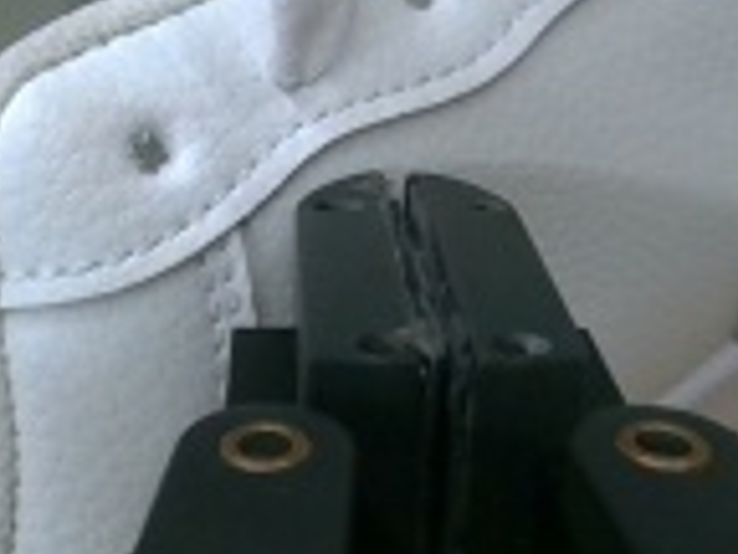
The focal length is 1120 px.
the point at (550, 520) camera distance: 7.9cm
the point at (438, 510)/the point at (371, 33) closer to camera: The point at (438, 510)
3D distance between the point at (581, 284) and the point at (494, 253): 3.1cm
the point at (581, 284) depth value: 12.0cm
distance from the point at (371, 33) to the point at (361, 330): 3.8cm
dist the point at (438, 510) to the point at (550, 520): 0.9cm
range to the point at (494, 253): 9.2cm
